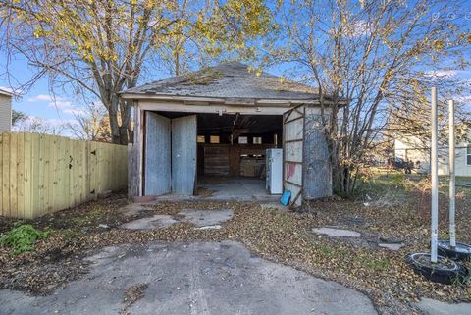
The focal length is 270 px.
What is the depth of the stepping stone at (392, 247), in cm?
383.8
